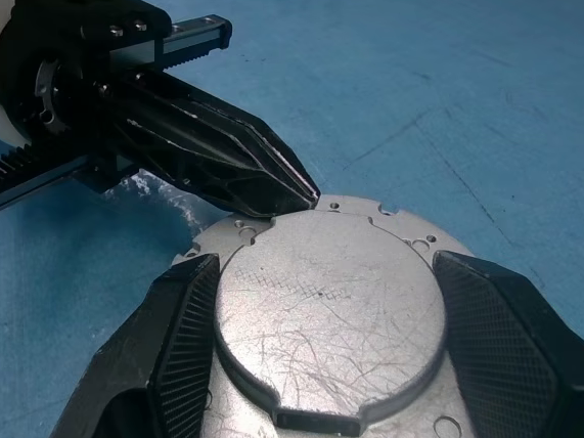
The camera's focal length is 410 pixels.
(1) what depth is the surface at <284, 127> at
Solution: About 21.1 cm
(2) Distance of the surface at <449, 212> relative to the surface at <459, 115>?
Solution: About 7.8 cm
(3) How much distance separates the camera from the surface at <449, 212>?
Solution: About 17.7 cm
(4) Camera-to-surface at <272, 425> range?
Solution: About 7.8 cm
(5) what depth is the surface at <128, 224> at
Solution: About 16.0 cm
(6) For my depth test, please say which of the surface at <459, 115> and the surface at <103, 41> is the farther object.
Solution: The surface at <459, 115>
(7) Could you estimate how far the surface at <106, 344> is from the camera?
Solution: About 6.6 cm
